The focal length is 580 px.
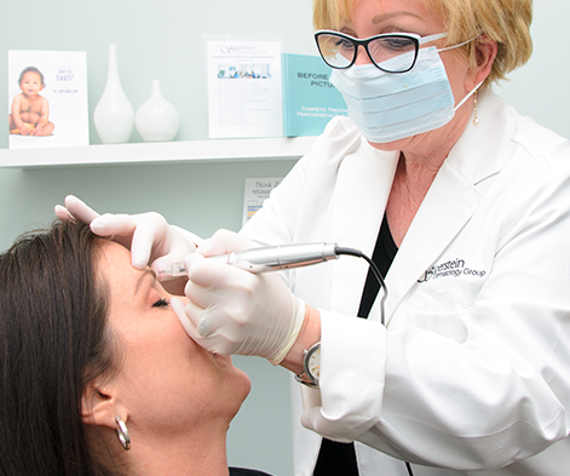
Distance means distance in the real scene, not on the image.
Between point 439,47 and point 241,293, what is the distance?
0.65 m

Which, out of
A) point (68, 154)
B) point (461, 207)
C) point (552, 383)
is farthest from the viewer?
point (68, 154)

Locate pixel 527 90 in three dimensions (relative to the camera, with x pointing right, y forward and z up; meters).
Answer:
(0.92, 2.20, 0.56)

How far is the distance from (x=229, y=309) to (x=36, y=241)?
422mm

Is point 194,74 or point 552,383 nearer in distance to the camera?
point 552,383

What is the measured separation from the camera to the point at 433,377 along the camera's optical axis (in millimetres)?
872

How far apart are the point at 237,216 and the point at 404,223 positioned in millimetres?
1070

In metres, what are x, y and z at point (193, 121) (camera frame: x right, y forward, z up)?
(-0.35, 2.22, 0.45)

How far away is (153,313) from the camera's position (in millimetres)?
994

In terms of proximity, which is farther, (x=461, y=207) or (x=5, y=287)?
(x=461, y=207)

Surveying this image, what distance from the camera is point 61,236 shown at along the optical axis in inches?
40.8

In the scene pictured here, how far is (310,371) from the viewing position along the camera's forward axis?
0.89 meters

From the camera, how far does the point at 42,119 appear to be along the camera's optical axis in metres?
2.01

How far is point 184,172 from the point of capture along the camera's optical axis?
2.25 m

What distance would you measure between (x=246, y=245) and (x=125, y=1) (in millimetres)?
1511

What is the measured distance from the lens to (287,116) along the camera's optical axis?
2015mm

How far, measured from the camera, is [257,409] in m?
2.33

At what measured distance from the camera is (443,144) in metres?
1.29

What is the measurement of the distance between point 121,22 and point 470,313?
5.81ft

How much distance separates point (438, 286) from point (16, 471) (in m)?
0.79

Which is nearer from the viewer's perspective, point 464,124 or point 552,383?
point 552,383

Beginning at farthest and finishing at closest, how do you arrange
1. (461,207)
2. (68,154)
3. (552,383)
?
(68,154), (461,207), (552,383)

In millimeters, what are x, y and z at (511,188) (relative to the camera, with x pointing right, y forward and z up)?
(438, 1120, 96)
